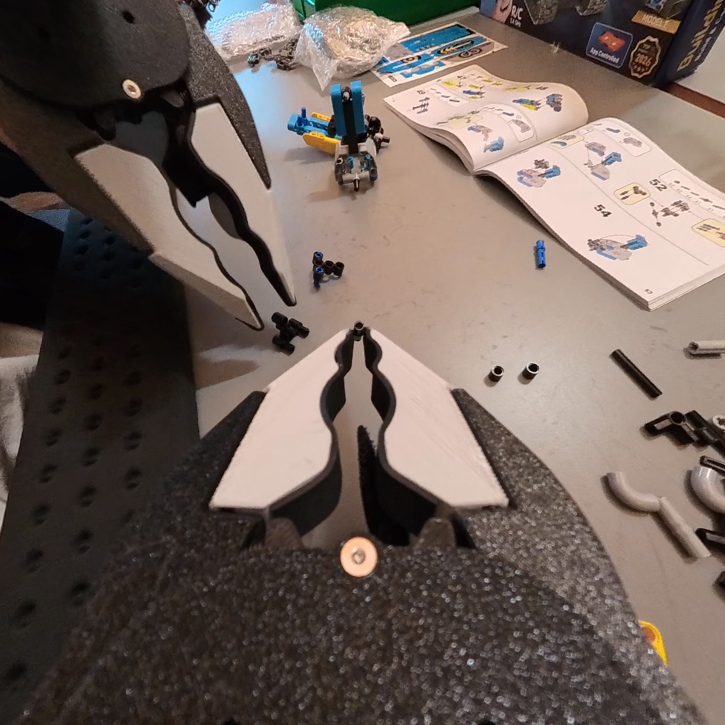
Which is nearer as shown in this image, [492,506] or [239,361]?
[492,506]

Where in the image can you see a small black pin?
(358,326)

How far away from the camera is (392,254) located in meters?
0.244

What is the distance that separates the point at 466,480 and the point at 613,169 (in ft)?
1.027

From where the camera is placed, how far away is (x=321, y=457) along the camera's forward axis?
0.241ft

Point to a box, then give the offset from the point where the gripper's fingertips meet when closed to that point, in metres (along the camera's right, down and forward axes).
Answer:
(608, 35), offset (0.264, -0.335, 0.174)

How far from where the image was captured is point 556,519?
0.199 feet

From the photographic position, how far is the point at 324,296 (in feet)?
0.757

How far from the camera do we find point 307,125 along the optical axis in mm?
313

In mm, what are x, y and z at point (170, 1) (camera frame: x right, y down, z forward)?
(-79, -148, 125)

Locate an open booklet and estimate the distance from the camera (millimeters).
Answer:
(549, 176), 249 millimeters

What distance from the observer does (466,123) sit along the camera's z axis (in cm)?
28.7

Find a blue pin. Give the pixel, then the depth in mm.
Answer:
[540,253], 221 mm

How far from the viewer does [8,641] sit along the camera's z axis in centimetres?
13.0

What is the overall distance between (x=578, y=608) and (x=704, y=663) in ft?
0.462

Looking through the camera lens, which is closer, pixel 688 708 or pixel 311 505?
pixel 688 708

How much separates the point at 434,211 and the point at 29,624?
346 mm

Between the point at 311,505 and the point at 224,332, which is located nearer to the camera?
the point at 311,505

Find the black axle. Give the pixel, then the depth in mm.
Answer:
(635, 372), 170 mm

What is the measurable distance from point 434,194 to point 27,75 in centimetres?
25.3

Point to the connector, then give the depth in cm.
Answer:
(290, 331), 20.7 cm

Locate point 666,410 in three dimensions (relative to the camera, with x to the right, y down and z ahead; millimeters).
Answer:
(163, 26, 163)

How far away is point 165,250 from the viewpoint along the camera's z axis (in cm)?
14.2
